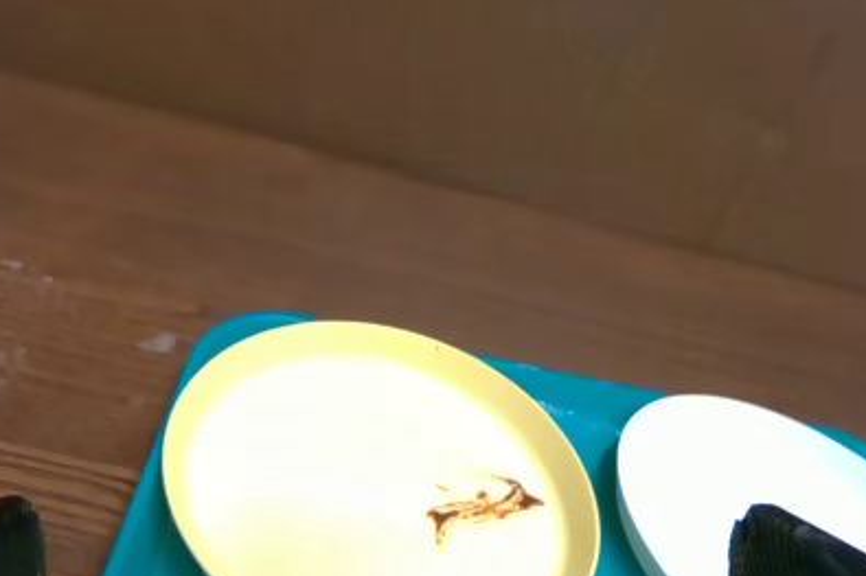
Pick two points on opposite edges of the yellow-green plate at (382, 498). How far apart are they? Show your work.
True span ≈ 18.3 cm
Opposite edges: (167, 498), (593, 498)
Span in pixels = 593 - 167 = 426 px
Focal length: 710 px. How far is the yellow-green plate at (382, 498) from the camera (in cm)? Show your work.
Depth = focal length * true span / span in pixels = 710 * 18.3 / 426 = 30.5 cm
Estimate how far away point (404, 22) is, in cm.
55.7
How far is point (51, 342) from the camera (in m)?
0.34
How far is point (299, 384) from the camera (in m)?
0.35
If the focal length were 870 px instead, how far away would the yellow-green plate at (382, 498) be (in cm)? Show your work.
Depth = focal length * true span / span in pixels = 870 * 18.3 / 426 = 37.4 cm
